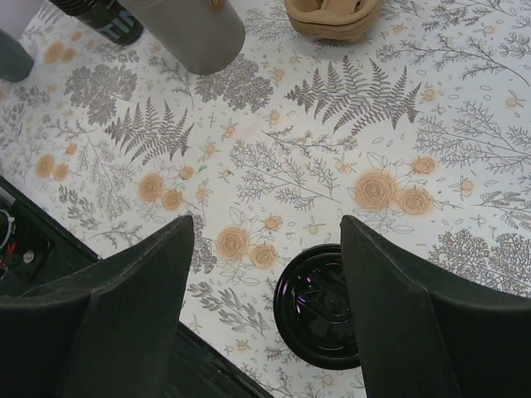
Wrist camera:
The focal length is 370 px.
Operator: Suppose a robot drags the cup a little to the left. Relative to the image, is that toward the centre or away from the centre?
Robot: away from the centre
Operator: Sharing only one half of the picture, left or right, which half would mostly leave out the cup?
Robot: right
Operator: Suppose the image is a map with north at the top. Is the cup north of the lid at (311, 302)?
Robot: yes
